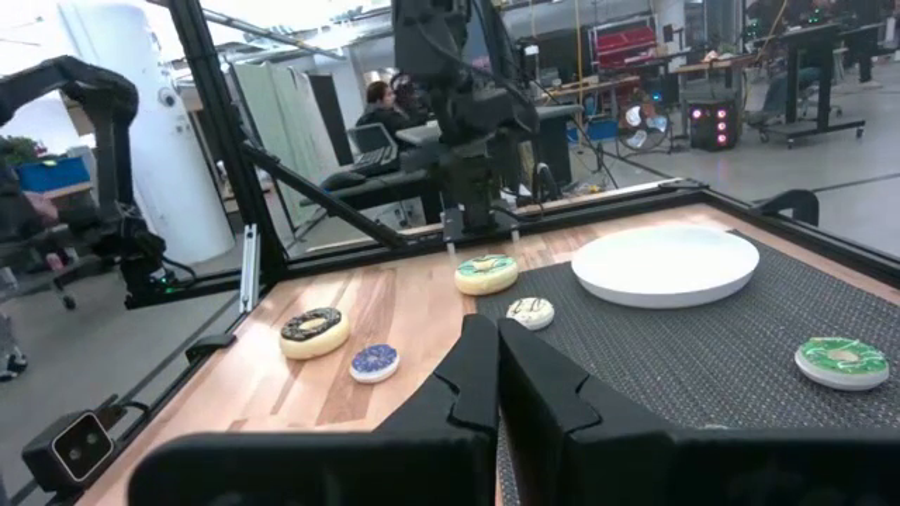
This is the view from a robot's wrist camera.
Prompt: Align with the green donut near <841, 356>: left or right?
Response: Right, judging by the image.

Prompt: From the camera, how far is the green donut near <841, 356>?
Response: It's roughly 32.0 cm from the lens.

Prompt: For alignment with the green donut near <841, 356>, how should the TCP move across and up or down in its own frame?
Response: Move the gripper 26.1 cm right and 12.3 cm down.

